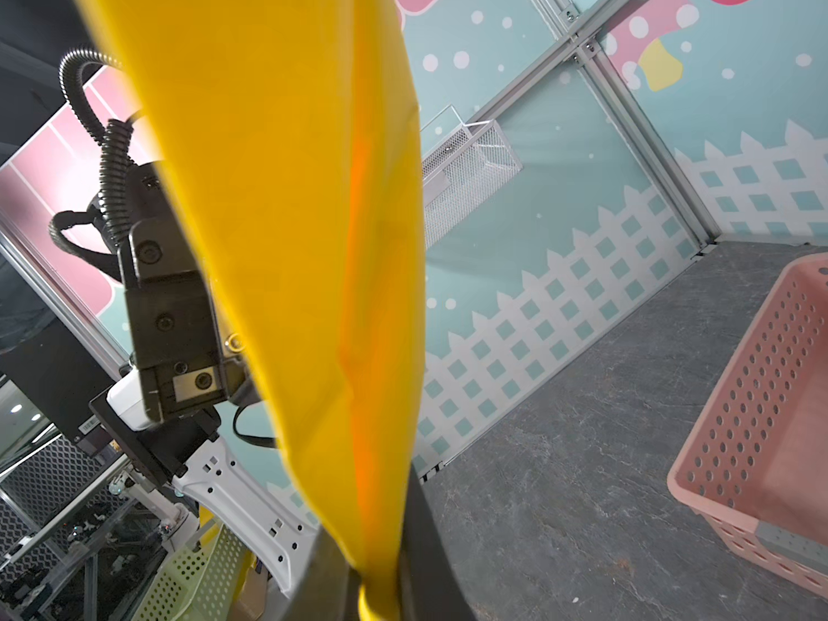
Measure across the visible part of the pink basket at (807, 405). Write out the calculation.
True span ≈ 28.6 cm
Edge pixels: (794, 261), (794, 582)
Apparent span = 582 - 261 = 321 px
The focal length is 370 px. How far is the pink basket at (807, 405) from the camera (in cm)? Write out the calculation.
Distance = focal length × true span / apparent span = 370 × 28.6 / 321 = 33.0 cm
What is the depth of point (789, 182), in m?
0.521
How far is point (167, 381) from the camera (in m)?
0.138
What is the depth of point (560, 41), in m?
0.642
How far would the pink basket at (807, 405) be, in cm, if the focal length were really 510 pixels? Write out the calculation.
Distance = focal length × true span / apparent span = 510 × 28.6 / 321 = 45.4 cm
